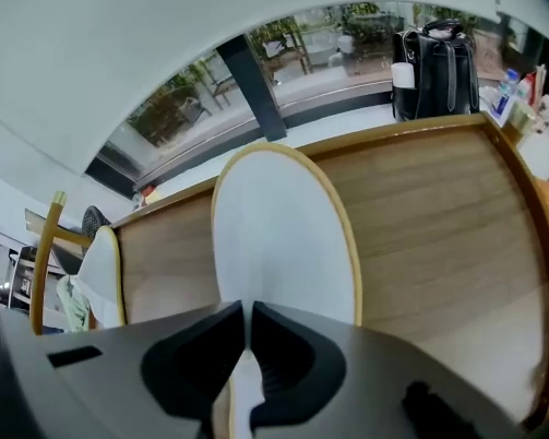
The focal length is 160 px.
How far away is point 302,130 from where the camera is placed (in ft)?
1.854

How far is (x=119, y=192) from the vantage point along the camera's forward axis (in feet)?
2.309

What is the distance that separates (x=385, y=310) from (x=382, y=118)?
25.06 inches

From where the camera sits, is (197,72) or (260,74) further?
(197,72)

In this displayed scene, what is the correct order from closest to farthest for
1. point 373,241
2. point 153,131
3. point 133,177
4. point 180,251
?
point 373,241, point 180,251, point 153,131, point 133,177

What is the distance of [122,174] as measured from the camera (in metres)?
0.723

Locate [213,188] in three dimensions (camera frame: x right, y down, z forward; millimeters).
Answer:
(-66, -35, 170)

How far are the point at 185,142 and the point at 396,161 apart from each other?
93.3cm

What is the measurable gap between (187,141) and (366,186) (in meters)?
0.912

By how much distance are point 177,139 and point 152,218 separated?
80.9 centimetres

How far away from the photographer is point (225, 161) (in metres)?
0.642

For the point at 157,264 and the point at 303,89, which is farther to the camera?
the point at 303,89

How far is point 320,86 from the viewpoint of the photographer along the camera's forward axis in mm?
569

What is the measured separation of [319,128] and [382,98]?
0.275 m

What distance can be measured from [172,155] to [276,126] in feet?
1.959

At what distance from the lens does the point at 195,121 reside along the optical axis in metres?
0.698

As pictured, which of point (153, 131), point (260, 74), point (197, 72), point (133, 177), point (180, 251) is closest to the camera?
point (180, 251)

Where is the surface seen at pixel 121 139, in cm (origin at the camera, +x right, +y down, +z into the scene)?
(-91.0, -50.5, 68.9)

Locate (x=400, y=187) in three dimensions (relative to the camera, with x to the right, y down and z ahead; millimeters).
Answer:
(98, -25, 114)

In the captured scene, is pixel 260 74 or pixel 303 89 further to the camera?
pixel 303 89

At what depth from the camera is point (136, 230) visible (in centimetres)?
20.7

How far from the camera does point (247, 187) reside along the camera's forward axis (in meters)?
0.127

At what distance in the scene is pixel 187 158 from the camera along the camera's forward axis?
685 mm
